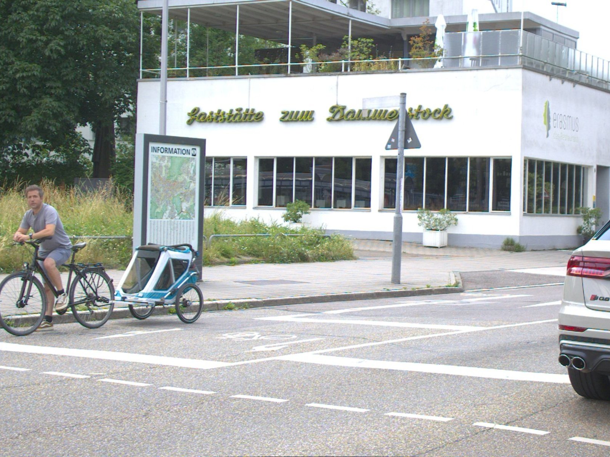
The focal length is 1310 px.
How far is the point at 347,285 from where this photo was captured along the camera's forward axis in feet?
73.1

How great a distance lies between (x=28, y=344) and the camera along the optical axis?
45.2ft

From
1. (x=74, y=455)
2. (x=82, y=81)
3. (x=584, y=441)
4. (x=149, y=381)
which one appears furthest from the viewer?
(x=82, y=81)

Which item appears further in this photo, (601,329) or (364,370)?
(364,370)

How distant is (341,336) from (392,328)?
1.26 metres

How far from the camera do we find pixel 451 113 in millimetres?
36226

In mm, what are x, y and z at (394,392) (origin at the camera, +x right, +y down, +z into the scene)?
(699, 1280, 10225)

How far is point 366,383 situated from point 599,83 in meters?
31.1

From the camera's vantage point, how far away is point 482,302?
65.9 ft

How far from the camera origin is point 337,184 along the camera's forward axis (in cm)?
4304

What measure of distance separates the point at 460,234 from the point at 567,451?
28201mm

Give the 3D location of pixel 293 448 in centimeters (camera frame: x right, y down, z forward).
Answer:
(-7, 134, 801)

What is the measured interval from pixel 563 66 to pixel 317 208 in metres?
8.22

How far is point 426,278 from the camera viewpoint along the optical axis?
24638mm

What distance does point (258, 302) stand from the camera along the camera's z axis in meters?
18.9

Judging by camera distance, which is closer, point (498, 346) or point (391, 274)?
point (498, 346)

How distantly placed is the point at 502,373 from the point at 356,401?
2.01 meters

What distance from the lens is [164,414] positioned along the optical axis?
9.09 m

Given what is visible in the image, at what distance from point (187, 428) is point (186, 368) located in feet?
10.0

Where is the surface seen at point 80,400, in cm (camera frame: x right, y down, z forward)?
(-169, 129, 985)

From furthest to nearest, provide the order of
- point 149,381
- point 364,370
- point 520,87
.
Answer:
point 520,87 > point 364,370 > point 149,381

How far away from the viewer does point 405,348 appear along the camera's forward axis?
1322 cm

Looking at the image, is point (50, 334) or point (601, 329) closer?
point (601, 329)
